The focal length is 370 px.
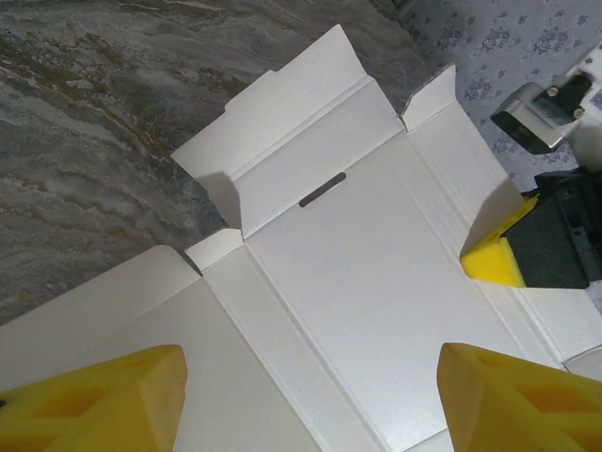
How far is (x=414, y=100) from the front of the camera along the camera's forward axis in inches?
8.63

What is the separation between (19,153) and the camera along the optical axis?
0.224 metres

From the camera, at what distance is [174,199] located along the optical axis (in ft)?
0.903

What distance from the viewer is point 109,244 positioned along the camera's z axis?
237 mm

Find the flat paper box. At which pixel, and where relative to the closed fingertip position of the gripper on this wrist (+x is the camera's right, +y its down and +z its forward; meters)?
(357, 245), offset (0.036, -0.022, 0.168)

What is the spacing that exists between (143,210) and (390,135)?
0.179 metres

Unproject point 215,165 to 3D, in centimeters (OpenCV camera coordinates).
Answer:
(-6.1, -4.2, 25.2)

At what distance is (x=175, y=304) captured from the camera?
24.6 cm

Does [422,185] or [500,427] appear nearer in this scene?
[500,427]

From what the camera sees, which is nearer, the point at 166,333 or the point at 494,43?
the point at 166,333

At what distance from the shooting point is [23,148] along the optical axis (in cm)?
22.6

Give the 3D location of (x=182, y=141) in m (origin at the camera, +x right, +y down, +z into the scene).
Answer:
(-0.099, -0.069, 0.298)

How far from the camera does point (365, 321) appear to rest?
0.265 m

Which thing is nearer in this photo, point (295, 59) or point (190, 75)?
point (295, 59)

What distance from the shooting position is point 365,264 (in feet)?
0.858

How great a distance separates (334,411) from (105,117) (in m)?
0.271

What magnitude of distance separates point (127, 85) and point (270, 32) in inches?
7.91

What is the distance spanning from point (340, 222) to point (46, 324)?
0.613 ft
